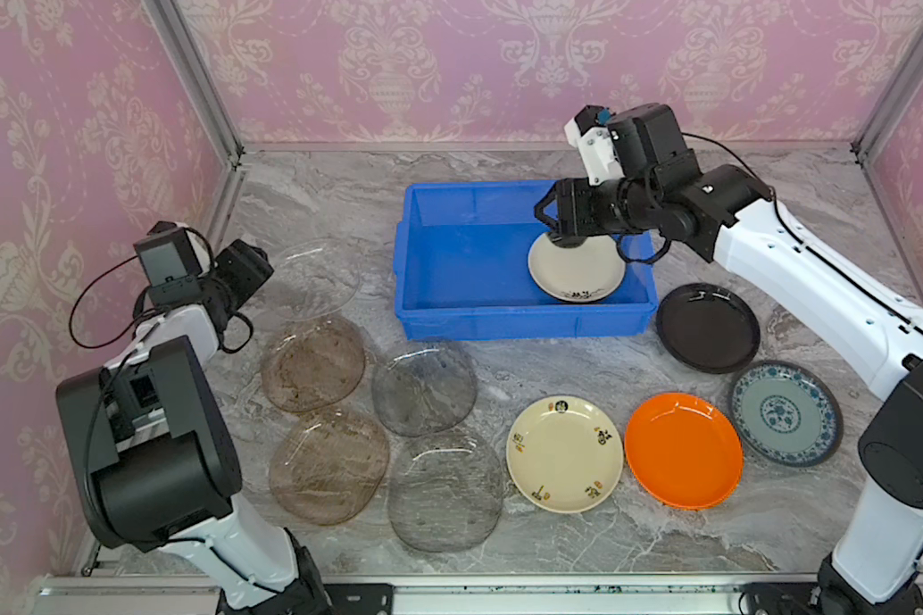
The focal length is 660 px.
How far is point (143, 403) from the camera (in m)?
0.516
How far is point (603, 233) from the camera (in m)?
0.749
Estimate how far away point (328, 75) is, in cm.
115.8
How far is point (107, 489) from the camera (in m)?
0.459
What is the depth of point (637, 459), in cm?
86.0
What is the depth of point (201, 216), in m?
1.191
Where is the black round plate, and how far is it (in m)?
(709, 328), 0.964 m
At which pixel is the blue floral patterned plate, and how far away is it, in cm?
(785, 412), 91.0 cm
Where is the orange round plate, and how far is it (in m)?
(684, 452), 0.865 m
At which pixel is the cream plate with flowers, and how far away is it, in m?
(564, 454), 0.873 m
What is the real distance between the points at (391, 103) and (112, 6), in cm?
44.3
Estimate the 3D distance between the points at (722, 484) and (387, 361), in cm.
47.7
